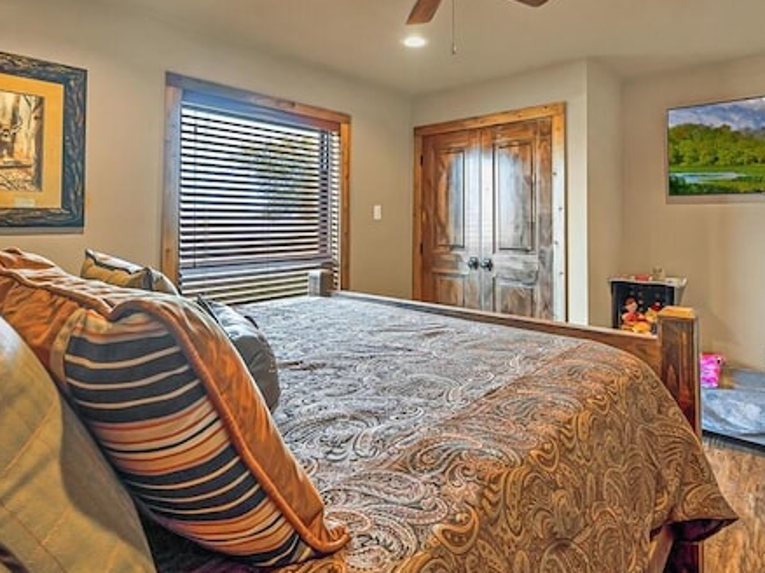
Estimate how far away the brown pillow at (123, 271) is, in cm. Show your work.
Edge pixels: (81, 265), (178, 289)
True size ≈ 25.2 cm
Size in pixels = √((178 − 81)² + (289 − 265)²) = 100 px
Focal length ≈ 490 px
Distance from the camera = focal length × true size / size in pixels = 490 × 25.2 / 100 = 123.5 cm
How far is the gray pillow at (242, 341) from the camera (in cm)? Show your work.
Edge pixels: (198, 296), (275, 410)
True size ≈ 29.0 cm
Size in pixels = √((275 − 198)² + (410 − 296)²) = 138 px
Distance from the camera = focal length × true size / size in pixels = 490 × 29.0 / 138 = 103.0 cm
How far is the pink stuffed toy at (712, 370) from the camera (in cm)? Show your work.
Edge pixels: (711, 352), (711, 388)
True size ≈ 24.1 cm
Size in pixels = 388 − 352 = 36 px
Distance from the camera = focal length × true size / size in pixels = 490 × 24.1 / 36 = 328.0 cm
